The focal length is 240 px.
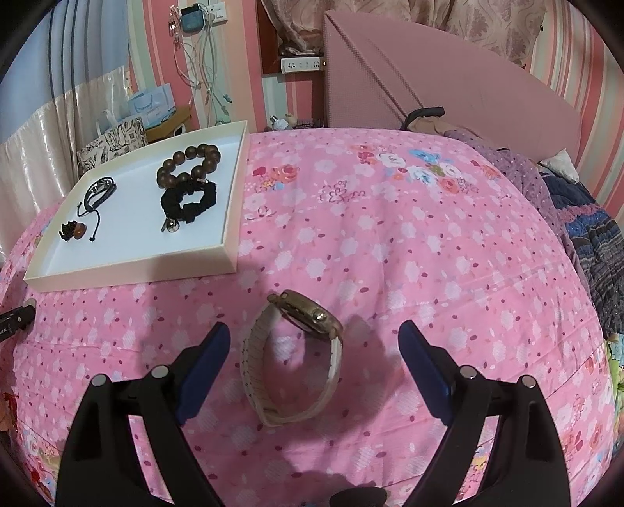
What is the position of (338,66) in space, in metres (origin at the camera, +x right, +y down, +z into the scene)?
(0.086, -0.637, 0.624)

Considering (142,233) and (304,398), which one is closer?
(304,398)

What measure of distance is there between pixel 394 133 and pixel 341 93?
0.515 meters

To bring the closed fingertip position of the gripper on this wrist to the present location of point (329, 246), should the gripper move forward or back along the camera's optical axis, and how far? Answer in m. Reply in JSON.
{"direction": "forward", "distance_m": 0.062}

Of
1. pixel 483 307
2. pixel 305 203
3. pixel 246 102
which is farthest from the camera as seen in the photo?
pixel 246 102

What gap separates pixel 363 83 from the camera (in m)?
0.669

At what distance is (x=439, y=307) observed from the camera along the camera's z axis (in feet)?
0.500

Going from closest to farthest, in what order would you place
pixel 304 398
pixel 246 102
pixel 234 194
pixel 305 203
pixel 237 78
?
pixel 304 398, pixel 234 194, pixel 305 203, pixel 237 78, pixel 246 102

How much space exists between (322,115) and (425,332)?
974 mm

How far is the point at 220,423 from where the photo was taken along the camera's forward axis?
11.2 cm

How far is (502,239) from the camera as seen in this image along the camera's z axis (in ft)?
0.628

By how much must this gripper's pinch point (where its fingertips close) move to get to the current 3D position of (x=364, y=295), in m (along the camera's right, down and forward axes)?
(0.035, -0.010, 0.034)

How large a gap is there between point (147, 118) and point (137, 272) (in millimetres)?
737

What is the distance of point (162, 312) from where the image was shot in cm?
15.8

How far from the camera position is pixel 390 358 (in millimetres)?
135

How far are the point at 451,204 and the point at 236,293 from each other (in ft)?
0.725

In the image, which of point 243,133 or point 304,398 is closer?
point 304,398

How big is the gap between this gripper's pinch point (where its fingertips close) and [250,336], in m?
0.039

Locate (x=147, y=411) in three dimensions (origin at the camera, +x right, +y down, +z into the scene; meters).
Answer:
(-0.049, 0.046, 0.047)

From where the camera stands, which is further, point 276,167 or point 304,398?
point 276,167

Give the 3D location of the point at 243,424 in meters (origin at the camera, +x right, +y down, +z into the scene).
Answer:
(-0.041, 0.100, 0.112)

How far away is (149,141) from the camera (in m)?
0.579

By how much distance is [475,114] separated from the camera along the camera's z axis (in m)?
0.746

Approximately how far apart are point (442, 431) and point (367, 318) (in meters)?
0.094

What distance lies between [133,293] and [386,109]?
917 mm

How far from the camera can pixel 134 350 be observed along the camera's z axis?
13.7 cm

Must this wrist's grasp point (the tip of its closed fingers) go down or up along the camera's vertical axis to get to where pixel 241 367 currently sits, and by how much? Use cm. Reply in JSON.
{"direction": "down", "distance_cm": 2.6}
